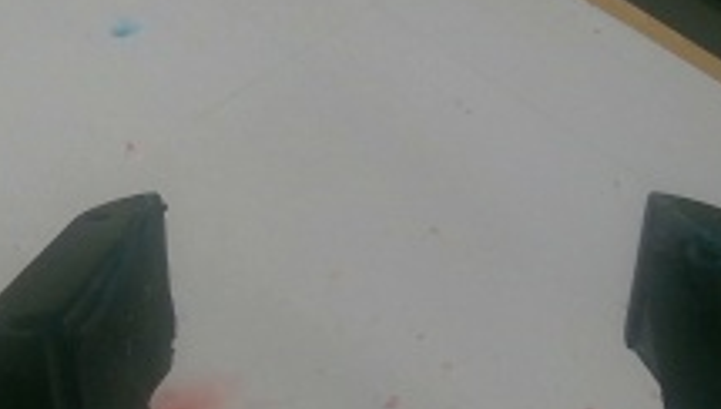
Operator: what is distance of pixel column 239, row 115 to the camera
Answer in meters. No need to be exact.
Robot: 0.25 meters
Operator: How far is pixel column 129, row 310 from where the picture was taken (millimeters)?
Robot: 79 millimeters
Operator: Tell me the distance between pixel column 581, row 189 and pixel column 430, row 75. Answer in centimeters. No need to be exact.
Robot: 8 centimeters
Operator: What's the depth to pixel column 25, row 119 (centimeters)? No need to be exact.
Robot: 21 centimeters
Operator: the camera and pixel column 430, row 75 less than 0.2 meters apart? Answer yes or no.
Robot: no
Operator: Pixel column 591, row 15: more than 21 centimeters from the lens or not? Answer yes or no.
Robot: yes
